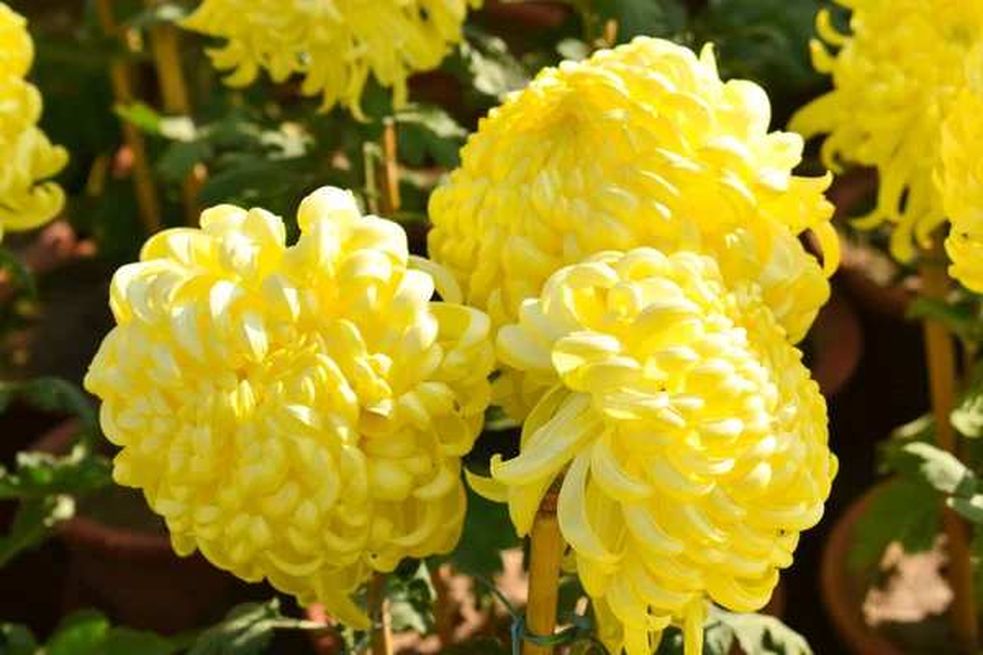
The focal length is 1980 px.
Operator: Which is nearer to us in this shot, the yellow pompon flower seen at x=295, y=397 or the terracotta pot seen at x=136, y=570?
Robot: the yellow pompon flower
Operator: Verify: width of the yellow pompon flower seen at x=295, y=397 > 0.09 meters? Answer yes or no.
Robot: yes
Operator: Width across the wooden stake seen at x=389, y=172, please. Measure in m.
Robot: 0.011 meters
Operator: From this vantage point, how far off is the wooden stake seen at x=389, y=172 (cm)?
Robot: 93.8 centimeters
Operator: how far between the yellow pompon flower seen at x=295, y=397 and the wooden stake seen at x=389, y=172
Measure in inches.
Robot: 12.3 inches
